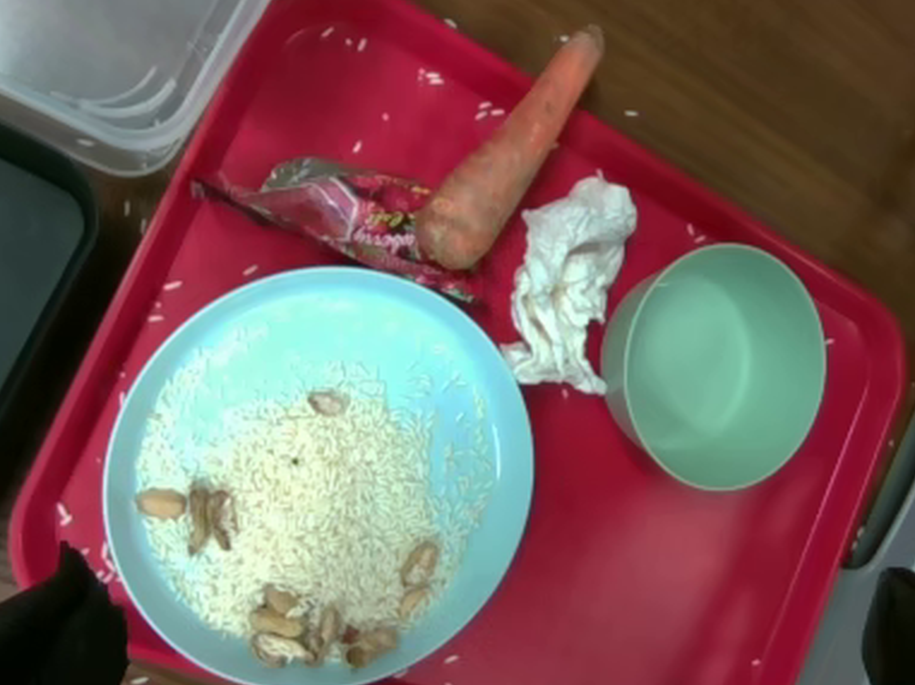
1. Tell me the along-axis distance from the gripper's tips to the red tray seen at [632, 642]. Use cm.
23.0
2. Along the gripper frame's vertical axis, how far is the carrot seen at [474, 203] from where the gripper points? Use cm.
2.5 down
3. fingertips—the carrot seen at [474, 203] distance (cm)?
25.8
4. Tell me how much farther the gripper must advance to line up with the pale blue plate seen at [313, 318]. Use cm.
23.9
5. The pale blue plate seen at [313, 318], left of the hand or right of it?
left
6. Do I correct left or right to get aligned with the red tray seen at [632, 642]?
right
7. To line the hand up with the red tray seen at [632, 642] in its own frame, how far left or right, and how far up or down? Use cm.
7.4 right, 25.9 down
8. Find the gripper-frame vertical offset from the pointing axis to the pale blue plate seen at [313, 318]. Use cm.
7.2 down
